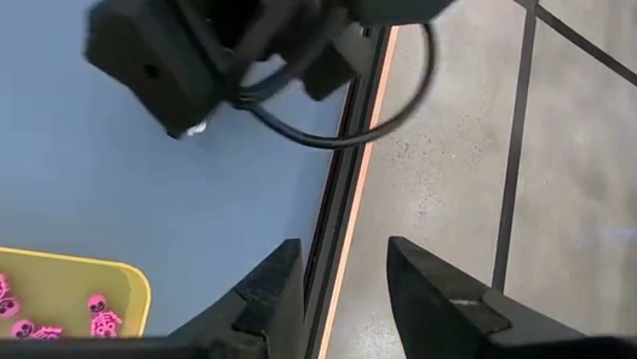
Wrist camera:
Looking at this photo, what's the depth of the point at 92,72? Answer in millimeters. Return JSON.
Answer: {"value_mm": 274}
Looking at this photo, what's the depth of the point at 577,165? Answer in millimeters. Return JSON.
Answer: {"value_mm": 1948}
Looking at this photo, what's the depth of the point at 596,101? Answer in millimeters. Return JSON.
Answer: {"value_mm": 2086}
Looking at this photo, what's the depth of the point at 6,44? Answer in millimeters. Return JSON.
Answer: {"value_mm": 252}
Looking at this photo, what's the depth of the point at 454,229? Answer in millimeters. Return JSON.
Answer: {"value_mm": 1531}
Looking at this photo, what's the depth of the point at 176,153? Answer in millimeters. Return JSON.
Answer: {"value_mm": 294}
